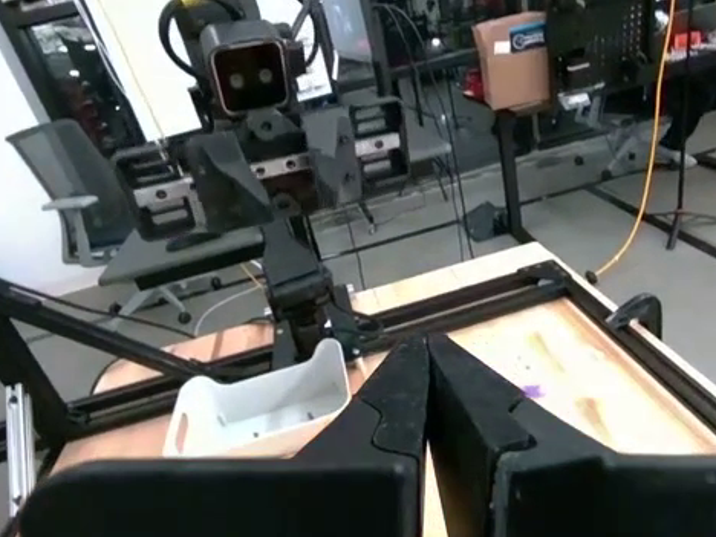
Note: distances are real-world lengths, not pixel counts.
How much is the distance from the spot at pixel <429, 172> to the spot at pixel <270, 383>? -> ~2.1 feet
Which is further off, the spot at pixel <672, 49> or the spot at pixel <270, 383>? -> the spot at pixel <672, 49>
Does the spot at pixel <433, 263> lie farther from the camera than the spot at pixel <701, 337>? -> yes
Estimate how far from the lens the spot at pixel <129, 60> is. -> ~9.2 feet
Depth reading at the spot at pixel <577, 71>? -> ~6.8 feet
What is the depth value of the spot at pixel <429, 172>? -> ~3.5 feet
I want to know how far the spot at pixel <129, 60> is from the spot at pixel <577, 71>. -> ~7.8 feet
